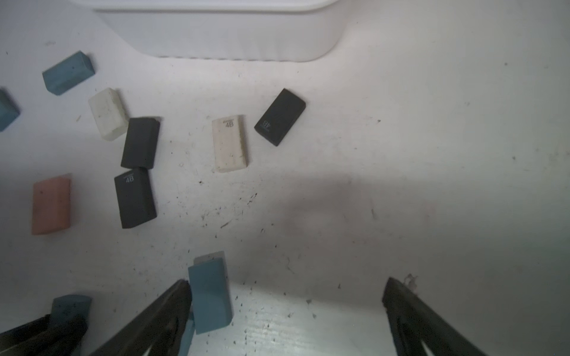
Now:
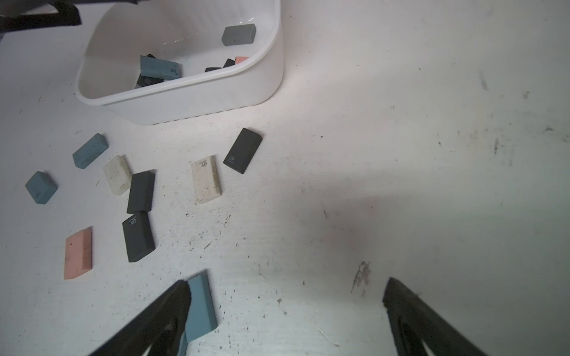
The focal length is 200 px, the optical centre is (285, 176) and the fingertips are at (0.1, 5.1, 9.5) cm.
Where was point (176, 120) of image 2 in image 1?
[193, 58]
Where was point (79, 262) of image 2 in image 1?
[52, 217]
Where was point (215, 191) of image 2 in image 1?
[242, 161]
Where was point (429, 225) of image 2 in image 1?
[487, 247]
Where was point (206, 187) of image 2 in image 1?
[231, 154]
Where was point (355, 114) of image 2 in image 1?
[421, 102]
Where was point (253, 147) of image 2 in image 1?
[294, 115]
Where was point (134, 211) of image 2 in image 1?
[132, 166]
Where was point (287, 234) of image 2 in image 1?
[325, 228]
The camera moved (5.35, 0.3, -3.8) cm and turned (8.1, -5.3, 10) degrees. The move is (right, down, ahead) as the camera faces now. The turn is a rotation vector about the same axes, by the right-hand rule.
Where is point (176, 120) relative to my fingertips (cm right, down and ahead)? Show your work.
In image 1: (193, 58)
Lens distortion: small
Corrected for the turn = (193, 58) rotated by (-8.1, 5.3, -10) degrees = (205, 111)
Parallax in x = 205 - 176 = 29 px
Pixels from centre = 205 - 285 = -80 px
Depth = (focal length · move right - pixels from centre · move ahead) / parallax = (200 · 5.35 - (-80) · (-3.8)) / 29 = (1070 - 304) / 29 = 766 / 29 = 26.4 cm
Right of the camera ≈ -14.4 cm
Down from the camera ≈ -6.9 cm
Offset = (right, down, depth) - fingertips = (-14.4, -6.9, 26.4) - (0.1, 5.1, 9.5) = (-14.5, -12.0, 16.9) cm
If I closed now, would that point be between the fingertips? no
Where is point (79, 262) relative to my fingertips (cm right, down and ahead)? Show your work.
In image 1: (52, 217)
Lens distortion: small, but non-square pixels can throw off triangulation
Depth by eye ≈ 22.2 cm
Right of the camera ≈ -23.0 cm
Down from the camera ≈ 9.0 cm
Offset = (right, down, depth) - fingertips = (-23.0, 9.0, 22.2) - (0.1, 5.1, 9.5) = (-23.1, 3.9, 12.7) cm
If I closed now, would that point be between the fingertips? no
